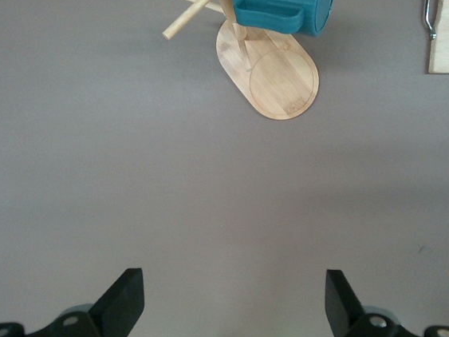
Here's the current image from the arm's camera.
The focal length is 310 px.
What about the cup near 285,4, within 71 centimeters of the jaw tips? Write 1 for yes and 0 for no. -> 1
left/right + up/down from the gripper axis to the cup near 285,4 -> right: 4.4 centimeters and up: 22.5 centimeters
